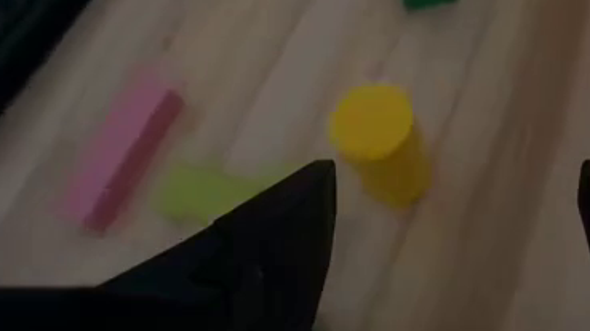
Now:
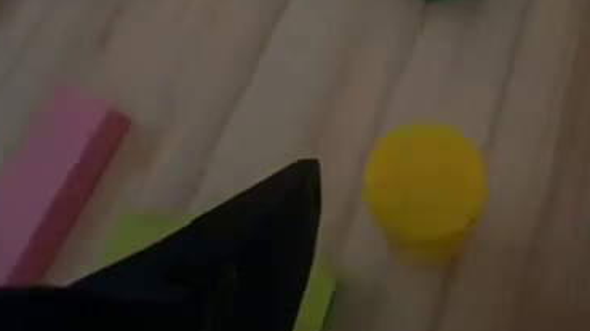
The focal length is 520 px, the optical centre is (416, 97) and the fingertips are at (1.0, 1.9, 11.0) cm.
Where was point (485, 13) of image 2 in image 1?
[452, 20]
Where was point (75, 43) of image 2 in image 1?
[148, 44]
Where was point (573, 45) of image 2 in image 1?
[519, 45]
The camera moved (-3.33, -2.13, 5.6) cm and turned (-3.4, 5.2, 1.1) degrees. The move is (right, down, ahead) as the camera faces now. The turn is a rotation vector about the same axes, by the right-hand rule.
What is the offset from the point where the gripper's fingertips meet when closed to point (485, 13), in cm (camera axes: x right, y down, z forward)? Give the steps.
In image 1: (452, 20)
Lens distortion: small
Corrected for the turn = (452, 20) rotated by (3.4, -5.2, -1.1) degrees = (403, -12)
Parallax in x = 403 - 485 = -82 px
Pixels from centre = 403 - 416 = -13 px
Depth = (focal length * move right - pixels from centre * move ahead) / parallax = (520 * (-3.33) - (-13) * 5.6) / (-82) = (-1731.6 - (-72.8)) / (-82) = -1658.8 / (-82) = 20.2 cm
Right of the camera = (x - centre x) * depth / focal length = (485 - 416) * 20.2 / 520 = 2.7 cm
Down from the camera = (y - centre y) * depth / focal length = (13 - 97) * 20.2 / 520 = -3.3 cm
From the fingertips = (right, down, depth) - fingertips = (2.7, -3.3, 20.2) - (1.0, 1.9, 11.0) = (1.7, -5.2, 9.2) cm
Would closing now pinch that exact spot? no
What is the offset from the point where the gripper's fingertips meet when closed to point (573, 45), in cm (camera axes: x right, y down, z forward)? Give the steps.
In image 1: (519, 45)
Lens distortion: small
Corrected for the turn = (519, 45) rotated by (3.4, -5.2, -1.1) degrees = (470, 13)
Parallax in x = 470 - 573 = -103 px
Pixels from centre = 470 - 416 = 54 px
Depth = (focal length * move right - pixels from centre * move ahead) / parallax = (520 * (-3.33) - 54 * 5.6) / (-103) = (-1731.6 - 302.4) / (-103) = -2034 / (-103) = 19.7 cm
Right of the camera = (x - centre x) * depth / focal length = (573 - 416) * 19.7 / 520 = 5.9 cm
Down from the camera = (y - centre y) * depth / focal length = (45 - 97) * 19.7 / 520 = -2.0 cm
From the fingertips = (right, down, depth) - fingertips = (5.9, -2.0, 19.7) - (1.0, 1.9, 11.0) = (4.9, -3.9, 8.7) cm
Would closing now pinch that exact spot? no
